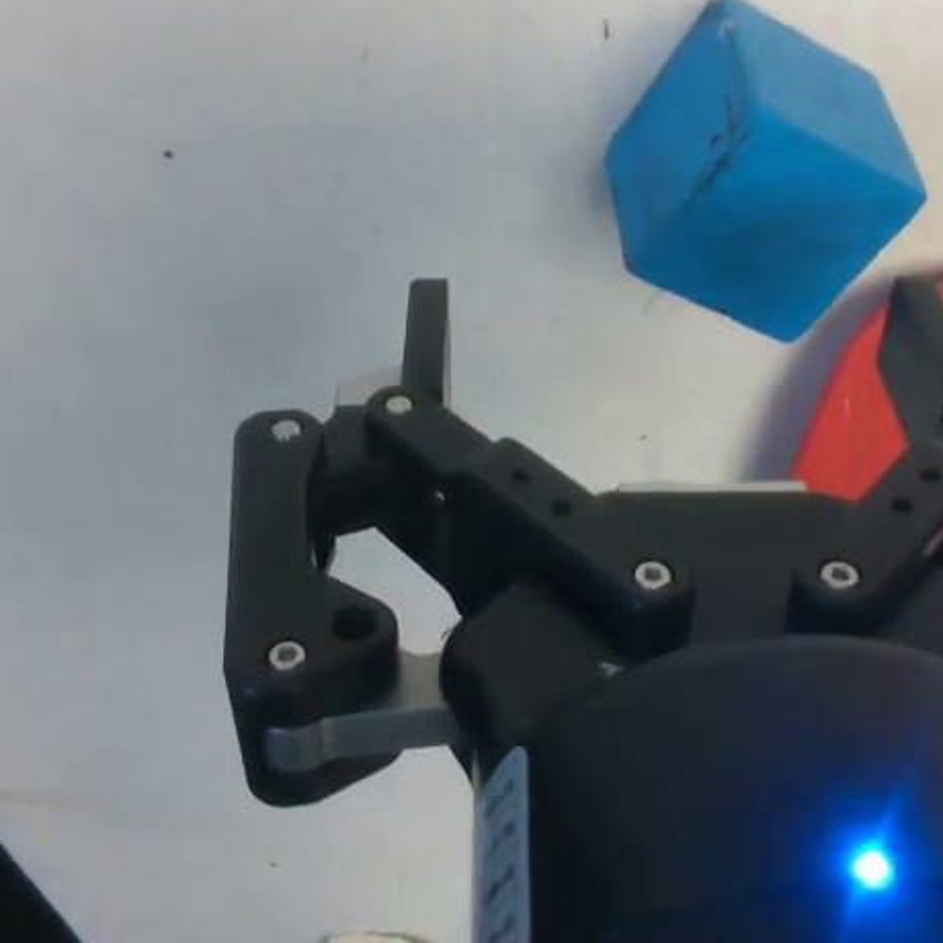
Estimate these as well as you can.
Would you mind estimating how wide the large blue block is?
7 cm
